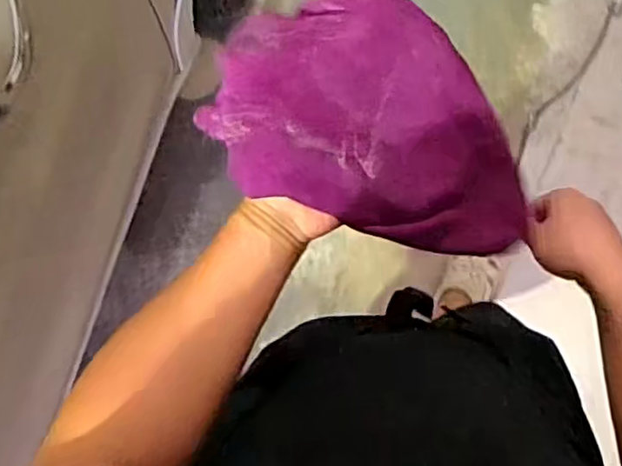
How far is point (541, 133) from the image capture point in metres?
1.396

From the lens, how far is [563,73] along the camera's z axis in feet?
4.574

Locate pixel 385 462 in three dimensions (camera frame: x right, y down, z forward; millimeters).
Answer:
(65, 184, 569)

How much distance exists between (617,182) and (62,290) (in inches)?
43.67

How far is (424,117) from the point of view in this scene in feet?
1.660

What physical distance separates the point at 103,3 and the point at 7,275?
41.0cm

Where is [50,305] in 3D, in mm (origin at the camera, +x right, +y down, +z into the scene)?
(-394, 100, 1063)

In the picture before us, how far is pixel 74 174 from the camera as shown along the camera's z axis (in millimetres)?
1010

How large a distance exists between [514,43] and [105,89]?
93.0 cm

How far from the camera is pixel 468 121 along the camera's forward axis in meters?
0.521

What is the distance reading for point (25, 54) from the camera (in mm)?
518

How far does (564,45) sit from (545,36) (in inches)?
1.80

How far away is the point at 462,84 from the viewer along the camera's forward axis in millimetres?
513

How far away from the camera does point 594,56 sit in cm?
138.3

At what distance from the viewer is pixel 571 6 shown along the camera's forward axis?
1.404 meters

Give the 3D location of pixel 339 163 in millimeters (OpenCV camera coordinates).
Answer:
(23, -55, 485)
